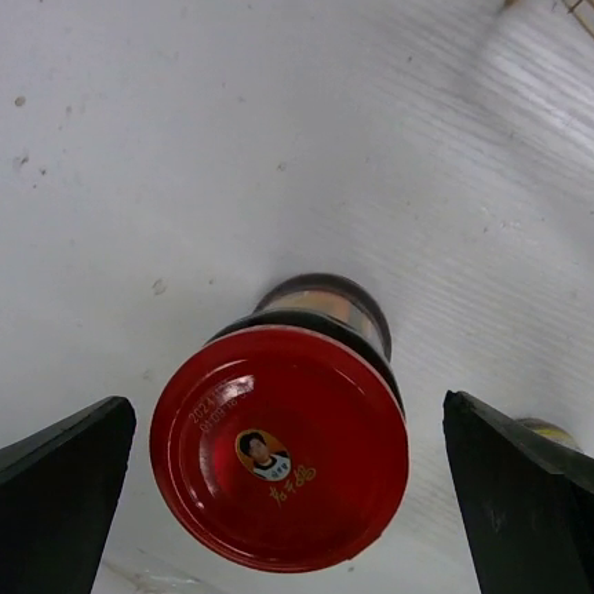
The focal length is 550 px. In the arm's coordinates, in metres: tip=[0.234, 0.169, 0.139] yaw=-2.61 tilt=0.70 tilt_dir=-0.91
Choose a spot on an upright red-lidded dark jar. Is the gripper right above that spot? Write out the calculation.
Upright red-lidded dark jar: at (277, 462)
Spot straight below the gripper: (286, 405)
Offset right in the picture: about -0.001 m
Offset up in the picture: about -0.009 m
Picture right, in the arm's axes = (cos(yaw), sin(yaw)) = (cos(-2.61), sin(-2.61)) = (-0.862, -0.507)
Picture up, in the arm's axes = (-sin(yaw), cos(yaw)) = (0.507, -0.862)
Move = offset right * picture right + offset up * picture up = -0.001 * (-0.862, -0.507) + (-0.009) * (0.507, -0.862) = (-0.004, 0.008) m
New position = tip + move = (0.234, 0.169) + (-0.004, 0.008) = (0.230, 0.177) m
Length of the move = sqrt((-0.004)^2 + 0.008^2) = 0.009 m
Lined up (within 0.02 m)? 0.009 < 0.02, so yes
